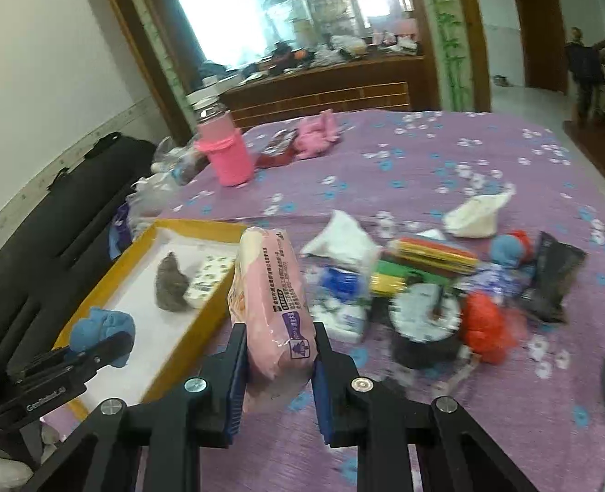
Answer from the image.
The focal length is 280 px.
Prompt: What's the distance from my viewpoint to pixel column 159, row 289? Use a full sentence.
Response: The camera sees pixel column 159, row 289 at a depth of 31.8 cm.

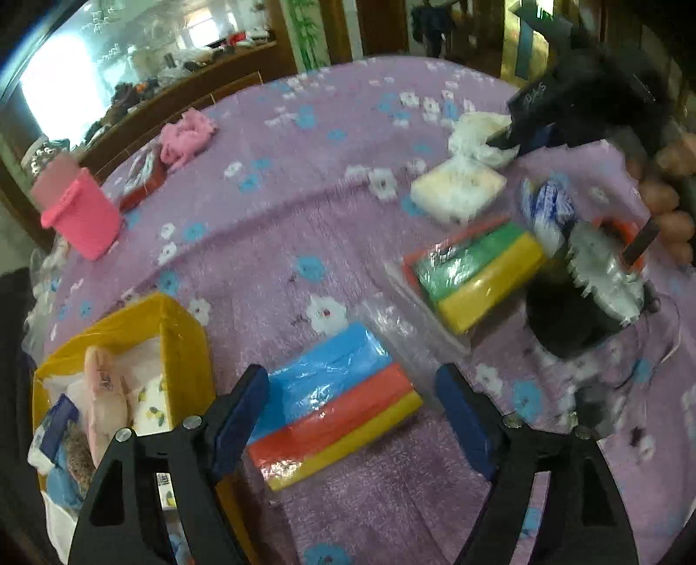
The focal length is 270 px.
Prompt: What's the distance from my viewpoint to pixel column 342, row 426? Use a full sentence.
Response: The camera sees pixel column 342, row 426 at a depth of 10.3 cm.

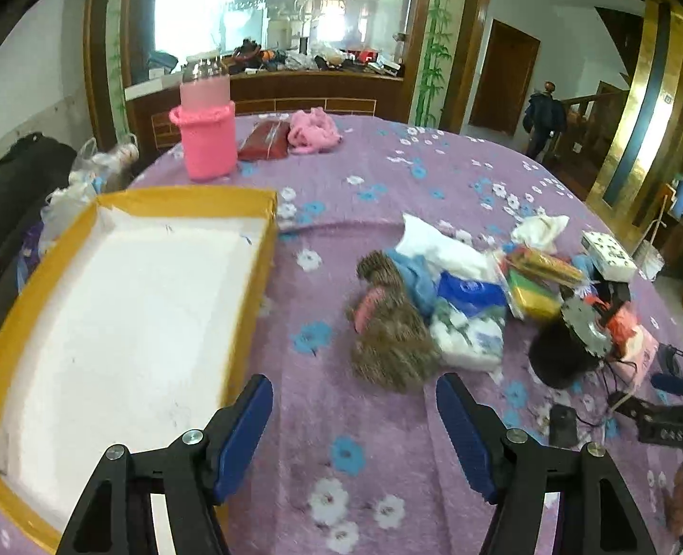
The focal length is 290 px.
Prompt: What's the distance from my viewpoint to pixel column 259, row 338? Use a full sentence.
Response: The camera sees pixel column 259, row 338 at a depth of 20.1 cm.

